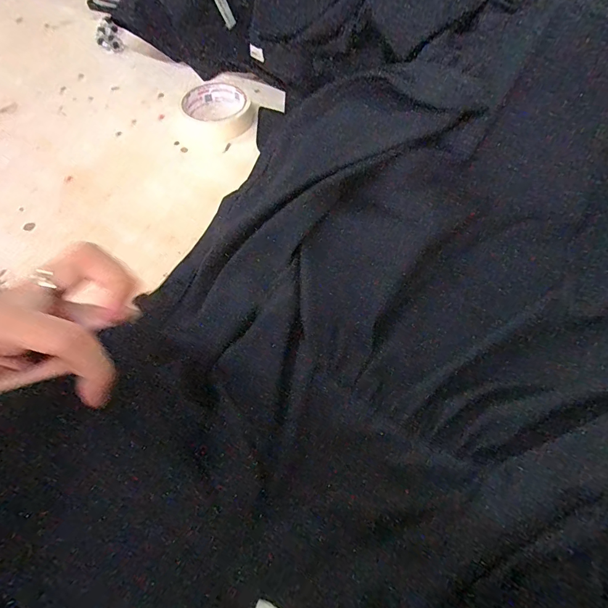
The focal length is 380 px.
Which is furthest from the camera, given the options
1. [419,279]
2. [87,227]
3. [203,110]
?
[203,110]

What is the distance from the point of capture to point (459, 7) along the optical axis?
0.496 m

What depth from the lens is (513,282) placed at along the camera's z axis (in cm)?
34.8

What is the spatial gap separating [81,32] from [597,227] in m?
0.780

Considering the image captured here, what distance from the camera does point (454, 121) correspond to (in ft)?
1.300

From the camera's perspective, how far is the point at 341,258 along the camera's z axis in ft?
1.088

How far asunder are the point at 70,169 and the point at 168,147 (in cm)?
11.7

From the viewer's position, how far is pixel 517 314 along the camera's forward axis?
331 millimetres

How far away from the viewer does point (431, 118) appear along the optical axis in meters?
0.395

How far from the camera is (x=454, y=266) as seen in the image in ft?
1.161

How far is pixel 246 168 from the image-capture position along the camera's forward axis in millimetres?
449

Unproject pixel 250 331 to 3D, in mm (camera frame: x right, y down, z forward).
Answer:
(-43, 22, 309)

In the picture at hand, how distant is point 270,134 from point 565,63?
340 millimetres

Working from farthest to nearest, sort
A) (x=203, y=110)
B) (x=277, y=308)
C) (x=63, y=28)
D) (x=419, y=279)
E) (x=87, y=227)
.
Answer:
(x=63, y=28) > (x=203, y=110) > (x=87, y=227) > (x=419, y=279) > (x=277, y=308)

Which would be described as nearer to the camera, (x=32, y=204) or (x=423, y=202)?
(x=423, y=202)

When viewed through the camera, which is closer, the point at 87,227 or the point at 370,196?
the point at 370,196

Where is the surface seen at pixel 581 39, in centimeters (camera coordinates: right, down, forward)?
(31.0, -29.6, 42.8)

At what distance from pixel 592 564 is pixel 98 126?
2.105 ft

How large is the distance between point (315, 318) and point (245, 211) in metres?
0.133

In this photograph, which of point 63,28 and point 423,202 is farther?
point 63,28

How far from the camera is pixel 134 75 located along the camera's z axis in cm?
55.3

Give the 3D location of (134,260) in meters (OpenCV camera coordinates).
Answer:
(-0.172, -0.044, 0.388)

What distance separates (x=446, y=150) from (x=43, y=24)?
2.283ft
